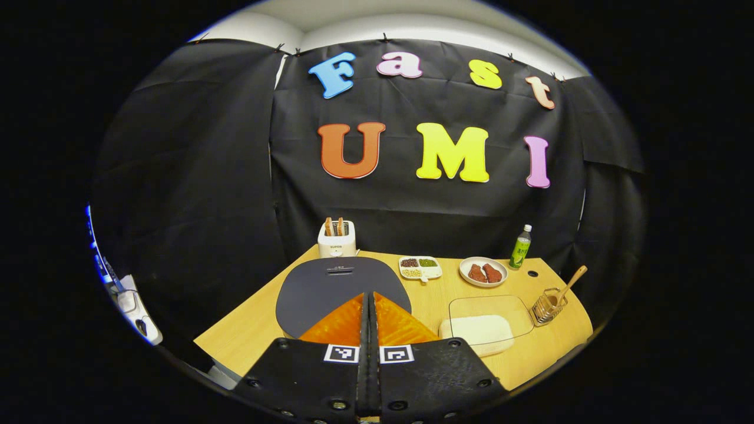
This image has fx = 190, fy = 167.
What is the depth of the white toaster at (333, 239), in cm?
59.0
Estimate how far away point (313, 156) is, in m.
0.834
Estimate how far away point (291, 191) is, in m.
0.885
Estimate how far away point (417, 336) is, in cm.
7.9
